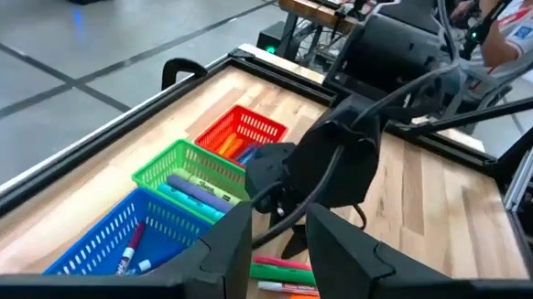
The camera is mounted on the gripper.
Question: What lateral offset separates the green basket located at <185, 155> from the gripper's fingertips?
Answer: 12.4 cm to the left, more or less.

Question: From the tips of the fingers, how far forward along the approach axis is the green basket located at <185, 155>?
Answer: About 34.7 cm.

Question: Project the fingertip-to-marker located at <134, 241> vector onto the approach axis: how long is it?
Answer: Roughly 21.0 cm.

